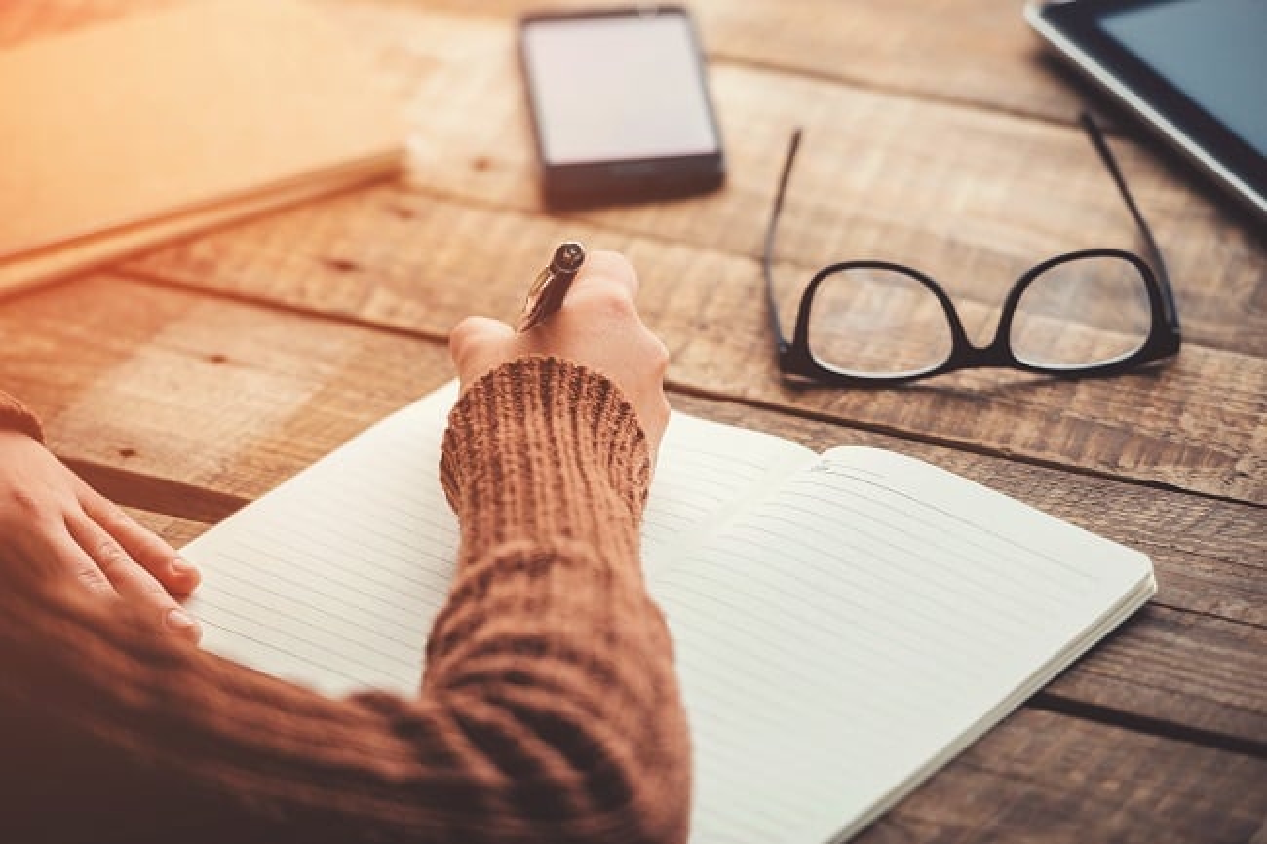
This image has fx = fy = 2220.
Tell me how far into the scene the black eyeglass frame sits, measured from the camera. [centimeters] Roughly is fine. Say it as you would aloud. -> seventy-seven centimetres
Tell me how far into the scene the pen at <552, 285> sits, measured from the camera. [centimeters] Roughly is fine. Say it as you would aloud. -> seventy-three centimetres
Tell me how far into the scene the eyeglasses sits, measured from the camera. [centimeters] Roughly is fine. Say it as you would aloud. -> eighty centimetres
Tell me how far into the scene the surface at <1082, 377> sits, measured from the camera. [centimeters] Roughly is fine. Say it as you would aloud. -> seventy-eight centimetres
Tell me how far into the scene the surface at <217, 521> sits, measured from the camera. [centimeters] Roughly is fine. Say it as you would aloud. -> seventy-four centimetres
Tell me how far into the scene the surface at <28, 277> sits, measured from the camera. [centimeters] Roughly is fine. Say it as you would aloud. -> eighty-three centimetres
